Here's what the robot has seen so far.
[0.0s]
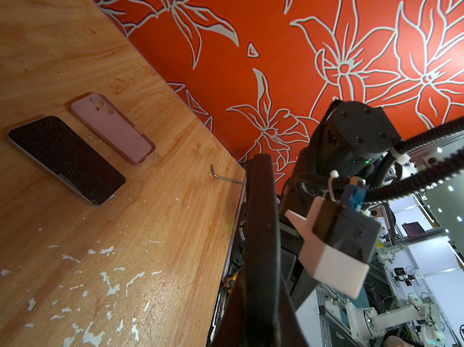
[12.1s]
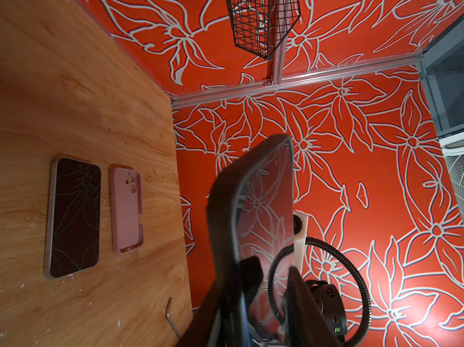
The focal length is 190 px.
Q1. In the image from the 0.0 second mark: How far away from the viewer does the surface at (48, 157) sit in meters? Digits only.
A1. 0.328

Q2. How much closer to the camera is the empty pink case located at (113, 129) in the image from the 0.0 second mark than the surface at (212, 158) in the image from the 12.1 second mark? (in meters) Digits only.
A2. 0.326

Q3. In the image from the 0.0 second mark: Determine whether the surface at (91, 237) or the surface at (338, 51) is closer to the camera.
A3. surface at (91, 237)

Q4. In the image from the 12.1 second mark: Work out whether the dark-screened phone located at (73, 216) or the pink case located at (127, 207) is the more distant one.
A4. pink case

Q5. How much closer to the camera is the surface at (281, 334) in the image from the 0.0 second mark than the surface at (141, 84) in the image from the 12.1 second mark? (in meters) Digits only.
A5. 0.478

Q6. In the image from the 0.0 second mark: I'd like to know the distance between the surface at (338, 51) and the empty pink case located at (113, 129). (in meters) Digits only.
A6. 0.611

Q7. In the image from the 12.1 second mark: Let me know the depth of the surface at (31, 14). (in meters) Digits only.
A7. 0.295

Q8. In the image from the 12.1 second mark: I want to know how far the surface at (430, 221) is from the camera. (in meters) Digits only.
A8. 0.594

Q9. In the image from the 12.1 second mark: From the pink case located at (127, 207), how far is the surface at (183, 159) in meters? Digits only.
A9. 0.374

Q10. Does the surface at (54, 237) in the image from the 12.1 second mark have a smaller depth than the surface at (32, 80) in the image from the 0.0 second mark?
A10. Yes.

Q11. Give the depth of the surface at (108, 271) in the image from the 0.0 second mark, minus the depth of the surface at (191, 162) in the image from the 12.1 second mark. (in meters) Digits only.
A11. -0.438

